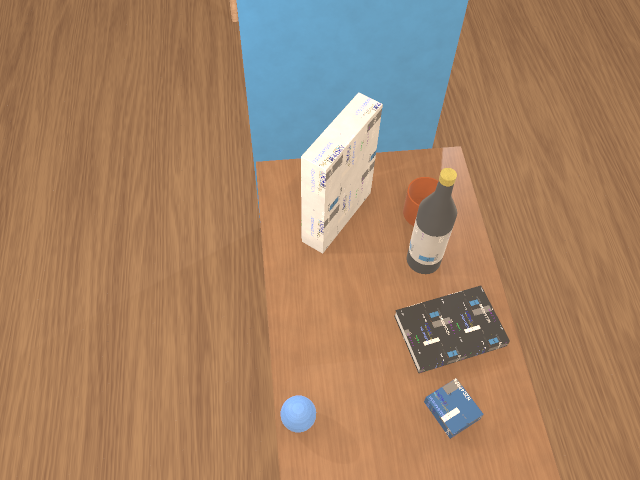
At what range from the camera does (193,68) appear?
2.64m

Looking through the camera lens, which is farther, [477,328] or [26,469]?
[26,469]

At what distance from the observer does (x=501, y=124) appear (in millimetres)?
2502

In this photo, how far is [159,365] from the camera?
6.395ft

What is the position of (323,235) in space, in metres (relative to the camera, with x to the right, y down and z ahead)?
(0.007, -0.010, 1.378)

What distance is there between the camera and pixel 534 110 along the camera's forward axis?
8.348ft

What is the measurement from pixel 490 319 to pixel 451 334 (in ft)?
0.30

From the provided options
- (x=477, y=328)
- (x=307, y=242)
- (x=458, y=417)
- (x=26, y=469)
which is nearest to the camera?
(x=458, y=417)

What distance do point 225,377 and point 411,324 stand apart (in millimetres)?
804

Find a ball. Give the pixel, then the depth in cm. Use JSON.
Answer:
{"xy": [298, 413], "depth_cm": 117.9}

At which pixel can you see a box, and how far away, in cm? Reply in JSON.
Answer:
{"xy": [453, 408], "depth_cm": 122.4}

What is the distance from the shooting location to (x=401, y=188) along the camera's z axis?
154.2cm

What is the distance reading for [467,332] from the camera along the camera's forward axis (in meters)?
1.31

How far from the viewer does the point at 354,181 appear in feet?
4.52

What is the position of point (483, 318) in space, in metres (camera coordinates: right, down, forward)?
(0.335, 0.161, 1.332)

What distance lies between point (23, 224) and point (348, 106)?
1434mm

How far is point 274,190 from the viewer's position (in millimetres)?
1533

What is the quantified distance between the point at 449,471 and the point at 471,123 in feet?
5.29

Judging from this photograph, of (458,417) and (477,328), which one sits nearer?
(458,417)
